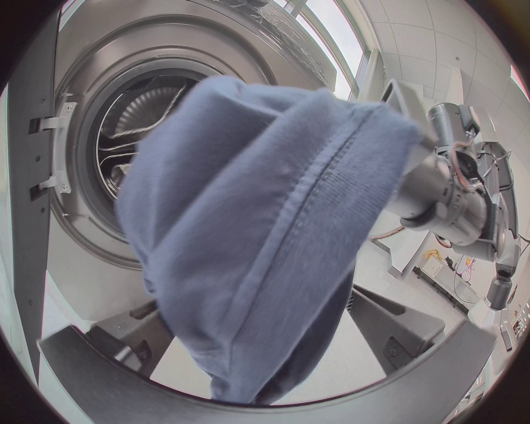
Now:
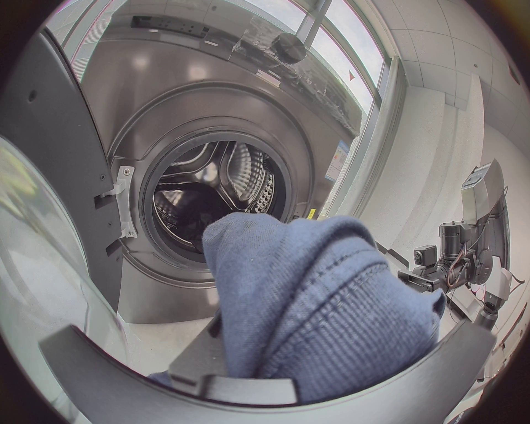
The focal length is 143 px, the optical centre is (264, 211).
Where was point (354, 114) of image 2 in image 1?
[327, 68]
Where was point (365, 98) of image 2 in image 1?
[343, 87]
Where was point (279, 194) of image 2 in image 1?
hidden
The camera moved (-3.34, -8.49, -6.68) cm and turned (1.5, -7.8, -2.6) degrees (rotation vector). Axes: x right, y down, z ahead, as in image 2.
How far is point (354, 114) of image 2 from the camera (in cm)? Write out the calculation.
Match in image 1: (327, 68)
Lens distortion: too large to triangulate
Depth ~ 28.9 cm
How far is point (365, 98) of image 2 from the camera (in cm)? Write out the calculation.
Match in image 1: (343, 87)
Lens distortion: too large to triangulate
Depth ~ 127.1 cm
